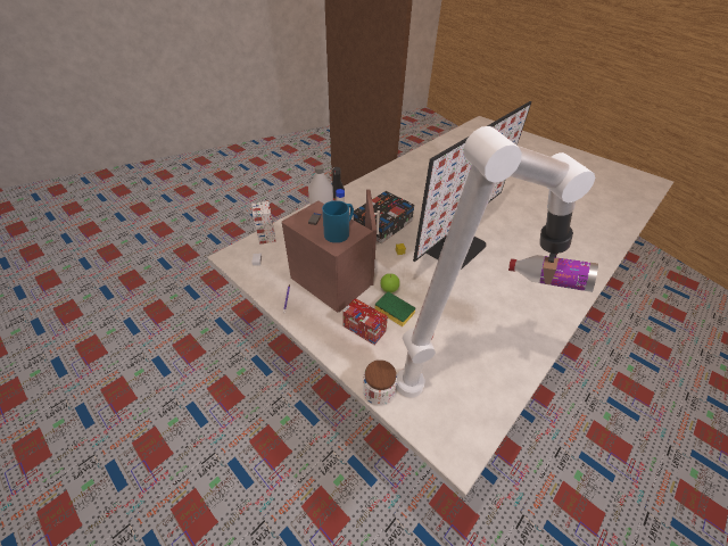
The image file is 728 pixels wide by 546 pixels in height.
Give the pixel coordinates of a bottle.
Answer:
[563,275]

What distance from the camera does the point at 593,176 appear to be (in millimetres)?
601

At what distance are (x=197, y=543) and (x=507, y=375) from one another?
1288 mm

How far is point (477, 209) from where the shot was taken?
0.600 metres

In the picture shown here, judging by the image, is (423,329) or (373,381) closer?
(423,329)

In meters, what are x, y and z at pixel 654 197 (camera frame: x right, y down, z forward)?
(1.396, -0.363, 1.759)

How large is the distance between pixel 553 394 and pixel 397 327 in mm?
1139

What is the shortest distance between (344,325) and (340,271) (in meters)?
0.189

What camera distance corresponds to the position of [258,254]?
1.374m

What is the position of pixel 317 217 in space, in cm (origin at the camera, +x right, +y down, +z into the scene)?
(-14.4, -17.2, 114.2)

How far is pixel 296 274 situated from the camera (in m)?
1.267

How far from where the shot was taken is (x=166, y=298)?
86.37 inches

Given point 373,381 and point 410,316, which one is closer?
point 373,381

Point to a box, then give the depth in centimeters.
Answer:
(263, 222), 137.4 centimeters

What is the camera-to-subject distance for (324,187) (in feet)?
4.209

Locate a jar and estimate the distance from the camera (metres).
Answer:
(379, 382), 0.929 metres

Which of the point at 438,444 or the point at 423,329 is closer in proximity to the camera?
the point at 423,329

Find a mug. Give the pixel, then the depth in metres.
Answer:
(337,223), 1.024 metres

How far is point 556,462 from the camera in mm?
1593

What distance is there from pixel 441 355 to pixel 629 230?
3.620ft

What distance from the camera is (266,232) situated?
1410 mm
